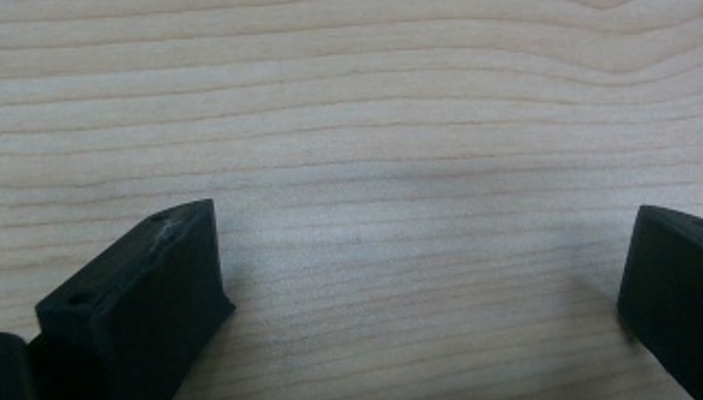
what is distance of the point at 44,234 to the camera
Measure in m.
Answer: Roughly 0.108 metres from the viewpoint.
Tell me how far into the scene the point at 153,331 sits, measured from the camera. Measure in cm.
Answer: 6.8 centimetres.
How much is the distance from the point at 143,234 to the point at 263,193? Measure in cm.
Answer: Roughly 3.9 centimetres.
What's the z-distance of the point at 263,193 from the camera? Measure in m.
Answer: It's roughly 0.111 metres from the lens.
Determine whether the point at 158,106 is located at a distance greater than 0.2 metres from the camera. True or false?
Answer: False
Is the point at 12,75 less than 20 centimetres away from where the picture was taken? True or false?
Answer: True
